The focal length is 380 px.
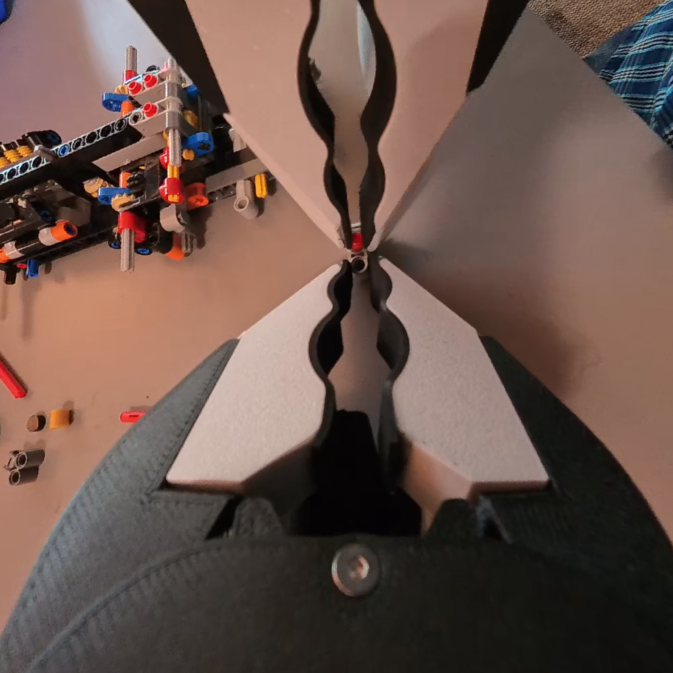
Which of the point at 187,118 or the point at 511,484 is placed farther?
the point at 187,118

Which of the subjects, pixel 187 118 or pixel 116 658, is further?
pixel 187 118

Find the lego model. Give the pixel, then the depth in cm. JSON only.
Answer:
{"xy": [91, 173], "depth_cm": 18.5}

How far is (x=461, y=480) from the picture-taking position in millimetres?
65

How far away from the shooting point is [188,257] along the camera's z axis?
0.185 metres

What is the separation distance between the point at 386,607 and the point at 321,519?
99mm

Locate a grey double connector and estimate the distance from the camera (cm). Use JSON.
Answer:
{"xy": [24, 465], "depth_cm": 19.0}

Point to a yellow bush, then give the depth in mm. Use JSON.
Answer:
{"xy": [60, 418], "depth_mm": 190}

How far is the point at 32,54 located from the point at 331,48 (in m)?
0.222

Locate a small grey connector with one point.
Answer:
(358, 261)

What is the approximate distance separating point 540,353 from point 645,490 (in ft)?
0.158

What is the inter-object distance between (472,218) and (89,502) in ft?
0.453

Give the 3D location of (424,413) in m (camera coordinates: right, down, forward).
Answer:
(0.018, 0.015, 0.076)

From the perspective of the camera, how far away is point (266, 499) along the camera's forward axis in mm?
69

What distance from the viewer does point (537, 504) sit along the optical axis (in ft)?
0.200

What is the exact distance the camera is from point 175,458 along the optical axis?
0.071m

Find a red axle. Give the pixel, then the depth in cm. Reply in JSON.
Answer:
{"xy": [0, 368], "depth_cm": 21.1}

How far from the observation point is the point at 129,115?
0.533 feet

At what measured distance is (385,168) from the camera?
0.342 ft

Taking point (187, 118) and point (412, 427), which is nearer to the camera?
point (412, 427)

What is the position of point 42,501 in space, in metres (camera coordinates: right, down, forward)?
(-0.135, 0.075, 0.194)

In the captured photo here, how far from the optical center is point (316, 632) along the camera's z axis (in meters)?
0.047
